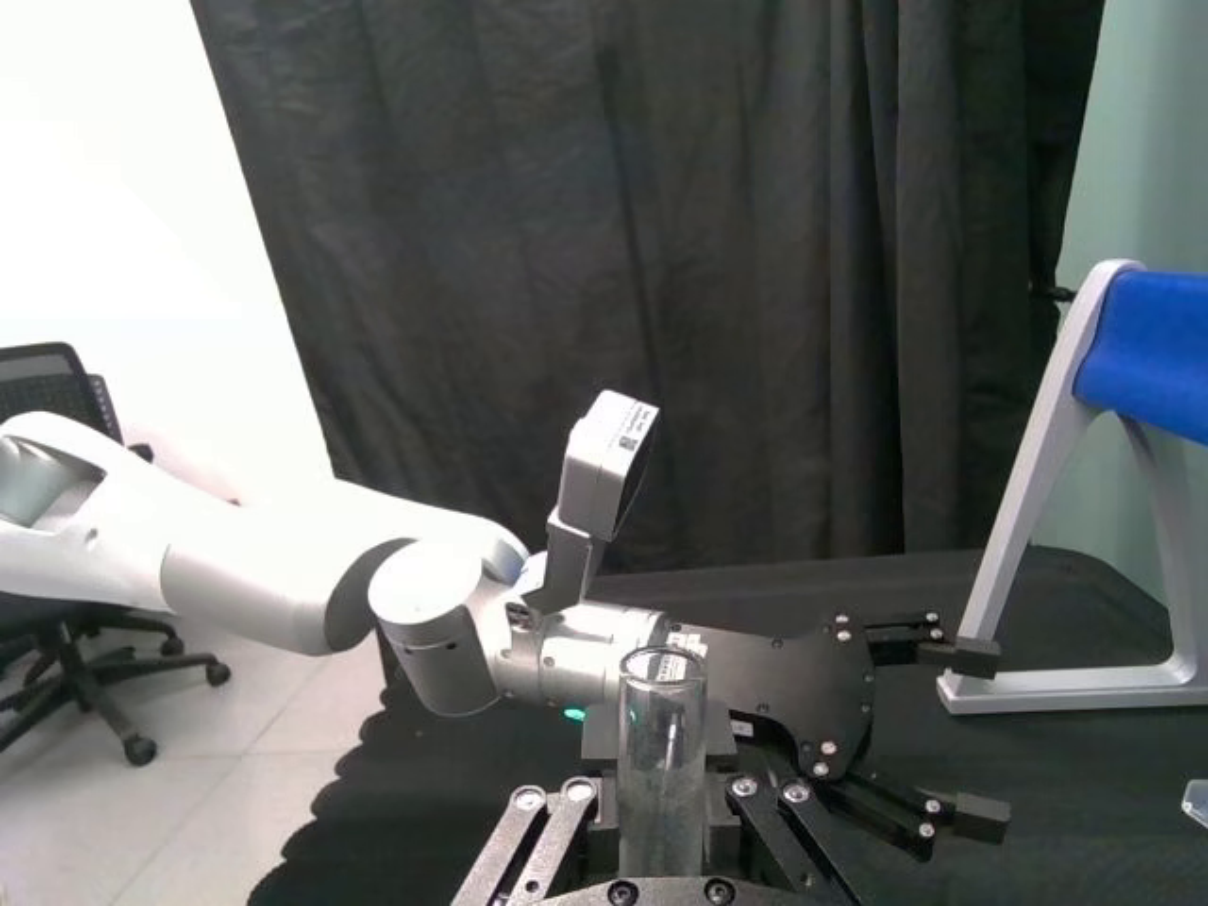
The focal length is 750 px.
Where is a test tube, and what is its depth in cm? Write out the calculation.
Position in the image: (661, 703)
Edges: (618, 762), (703, 762)
Apparent size = 703 − 618 = 85 px
Real size ≈ 1.7 cm
Distance = focal length × real size ÷ apparent size = 750 × 1.7 ÷ 85 = 15.0 cm
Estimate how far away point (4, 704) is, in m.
1.947
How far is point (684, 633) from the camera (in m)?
0.357
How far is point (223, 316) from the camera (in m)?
2.034
